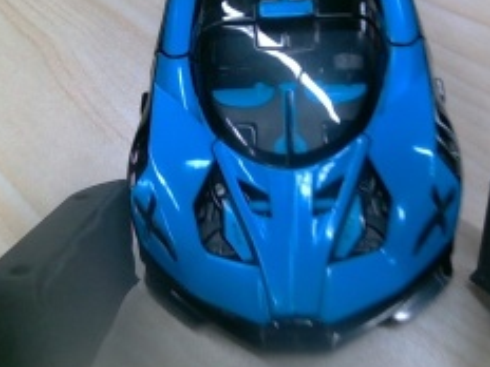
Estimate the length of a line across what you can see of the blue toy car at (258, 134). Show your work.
Actual size: about 6.7 cm
Opposite edges: (136, 134), (453, 134)
Apparent size = 453 - 136 = 317 px
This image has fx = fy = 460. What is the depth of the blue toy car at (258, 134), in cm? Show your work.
Depth = focal length * actual size / apparent size = 460 * 6.7 / 317 = 9.7 cm
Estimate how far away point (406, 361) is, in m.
0.094
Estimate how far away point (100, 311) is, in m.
0.078
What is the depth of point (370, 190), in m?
0.092
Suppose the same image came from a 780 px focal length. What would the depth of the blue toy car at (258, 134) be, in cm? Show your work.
Depth = focal length * actual size / apparent size = 780 * 6.7 / 317 = 16.5 cm
